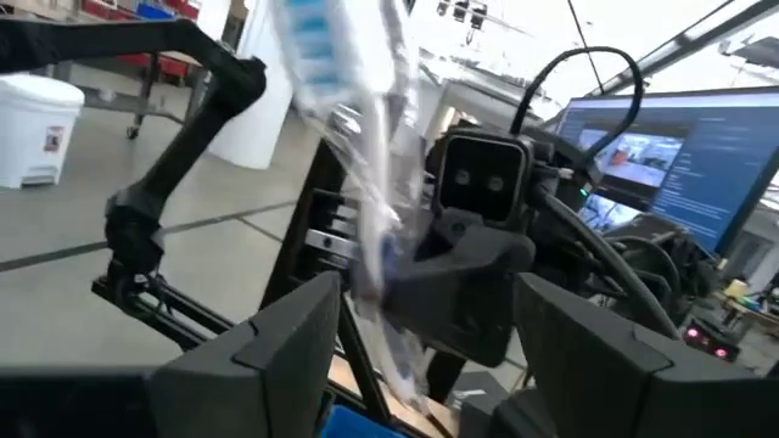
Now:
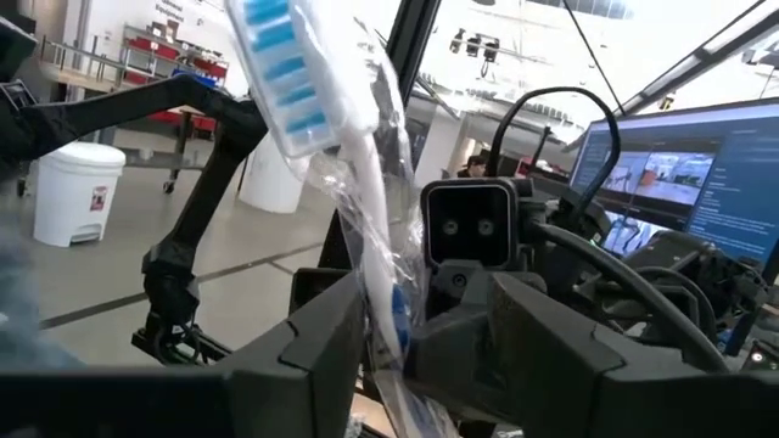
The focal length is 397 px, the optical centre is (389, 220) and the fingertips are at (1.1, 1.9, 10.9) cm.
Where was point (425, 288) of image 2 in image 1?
[421, 233]
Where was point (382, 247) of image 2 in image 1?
[379, 200]
